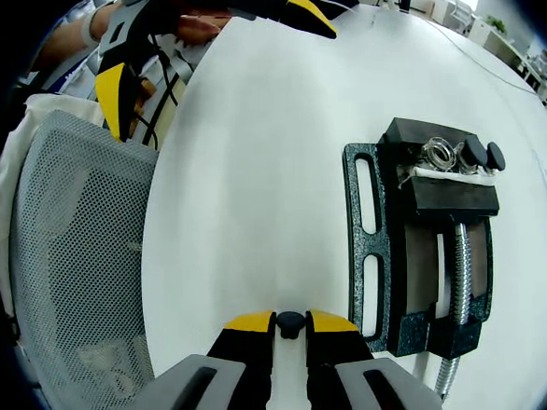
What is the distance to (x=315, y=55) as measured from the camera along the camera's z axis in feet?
0.618

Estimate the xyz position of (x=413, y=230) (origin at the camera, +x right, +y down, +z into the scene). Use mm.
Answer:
(79, 13, 92)

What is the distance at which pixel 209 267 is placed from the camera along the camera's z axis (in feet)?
0.449

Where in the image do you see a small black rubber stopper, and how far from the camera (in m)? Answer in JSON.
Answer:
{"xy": [288, 321], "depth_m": 0.106}

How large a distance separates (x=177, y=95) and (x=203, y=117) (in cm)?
159.7

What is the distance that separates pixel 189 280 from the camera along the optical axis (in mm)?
137

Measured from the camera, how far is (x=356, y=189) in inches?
5.02

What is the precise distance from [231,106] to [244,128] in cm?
3.7

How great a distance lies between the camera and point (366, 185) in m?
0.130

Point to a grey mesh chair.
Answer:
(63, 261)

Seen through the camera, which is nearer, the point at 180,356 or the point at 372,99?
the point at 180,356

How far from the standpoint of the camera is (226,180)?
155 millimetres

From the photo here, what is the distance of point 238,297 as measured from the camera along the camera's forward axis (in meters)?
0.126

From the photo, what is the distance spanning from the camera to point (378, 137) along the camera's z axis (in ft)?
0.462

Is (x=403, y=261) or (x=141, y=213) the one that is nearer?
(x=403, y=261)

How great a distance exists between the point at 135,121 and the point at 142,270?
1.469m

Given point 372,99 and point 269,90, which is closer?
point 372,99

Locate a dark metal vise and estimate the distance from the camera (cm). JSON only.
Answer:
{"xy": [426, 251], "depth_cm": 8.7}

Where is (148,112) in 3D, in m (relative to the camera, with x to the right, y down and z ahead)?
(-0.951, -0.717, 1.166)

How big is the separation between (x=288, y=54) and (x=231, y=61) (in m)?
0.077
